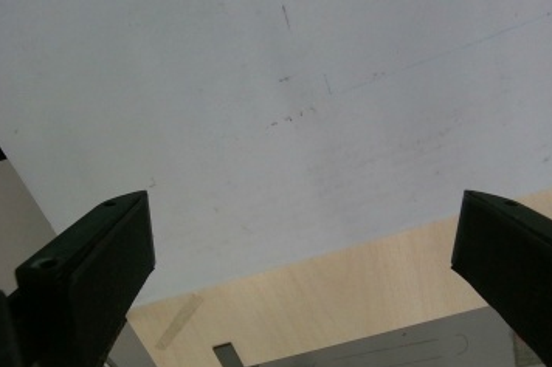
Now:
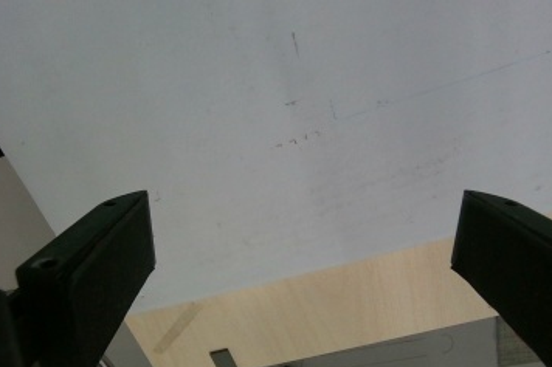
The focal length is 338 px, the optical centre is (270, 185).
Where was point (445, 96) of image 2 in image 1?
[443, 66]
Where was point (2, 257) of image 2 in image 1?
[9, 267]
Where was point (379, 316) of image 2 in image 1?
[386, 304]
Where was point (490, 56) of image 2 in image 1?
[488, 21]
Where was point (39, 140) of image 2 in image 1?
[32, 127]
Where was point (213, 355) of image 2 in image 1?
[216, 350]
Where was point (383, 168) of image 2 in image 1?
[382, 143]
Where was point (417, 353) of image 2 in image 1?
[431, 355]
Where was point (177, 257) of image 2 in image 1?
[175, 246]
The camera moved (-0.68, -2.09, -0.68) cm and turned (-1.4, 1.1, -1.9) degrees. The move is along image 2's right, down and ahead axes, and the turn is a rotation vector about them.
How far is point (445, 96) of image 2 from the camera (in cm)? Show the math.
Match in image 1: (443, 66)
Lens distortion: small
Corrected for the turn = (443, 66) rotated by (1.4, -1.1, 1.9) degrees = (440, 64)
Shift in y = 64 − 96 = -32 px
Pixels from centre = 64 − 185 = -121 px
Depth = (focal length × move down − pixels from centre × move ahead) ÷ shift = (338 × (-2.09) − (-121) × (-0.68)) ÷ (-32) = (-706.42 − 82.28) ÷ (-32) = -788.7 ÷ (-32) = 24.6 cm
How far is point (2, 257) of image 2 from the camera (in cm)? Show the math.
Match in image 1: (9, 267)
Lens distortion: small
Corrected for the turn = (9, 267) rotated by (1.4, -1.1, 1.9) degrees = (-3, 251)
Shift in y = 251 − 257 = -6 px, too small to triangulate
Estimated depth ≈ 108.1 cm
